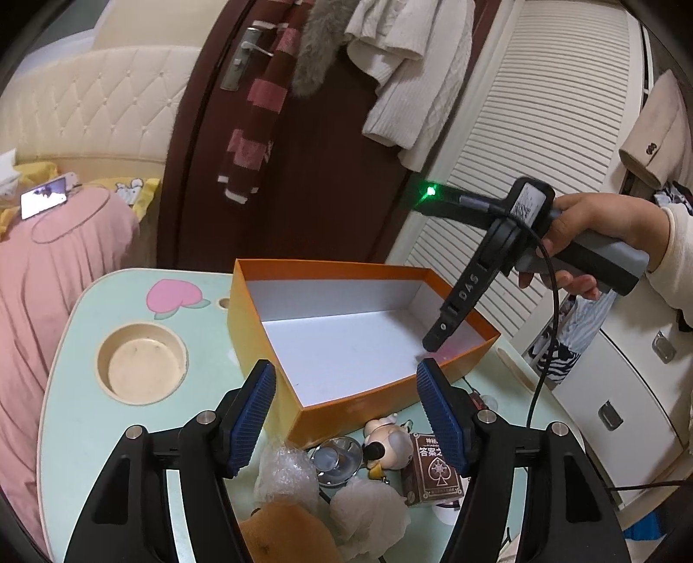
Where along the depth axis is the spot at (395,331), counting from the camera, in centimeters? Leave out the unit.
30.6

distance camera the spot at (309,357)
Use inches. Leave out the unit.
8.9

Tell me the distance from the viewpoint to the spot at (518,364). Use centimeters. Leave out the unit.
36.1

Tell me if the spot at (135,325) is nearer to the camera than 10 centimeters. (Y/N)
N

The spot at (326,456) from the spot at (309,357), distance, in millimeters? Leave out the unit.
101

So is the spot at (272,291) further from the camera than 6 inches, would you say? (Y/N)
Y

